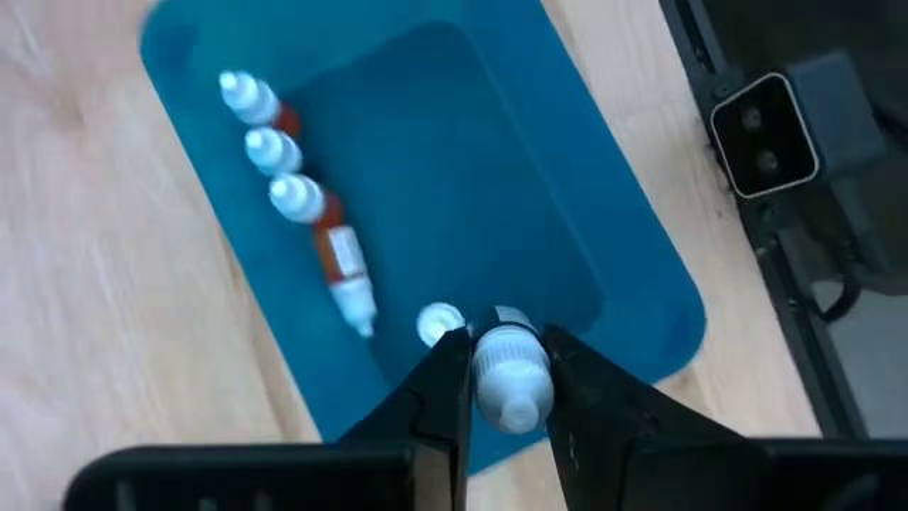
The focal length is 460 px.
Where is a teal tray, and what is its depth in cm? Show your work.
Location: (468, 169)
Edges: (246, 270), (593, 103)
Span in the image = sqrt((593 - 246)^2 + (270 - 103)^2) = 385 px
Actual span ≈ 17.6 cm
Distance = focal length * actual span / span in the image = 460 * 17.6 / 385 = 21.0 cm
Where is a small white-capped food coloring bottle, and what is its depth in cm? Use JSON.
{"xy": [512, 393], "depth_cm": 7.8}
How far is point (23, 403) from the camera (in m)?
0.210
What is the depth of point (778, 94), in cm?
16.6
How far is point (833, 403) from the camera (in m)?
0.205
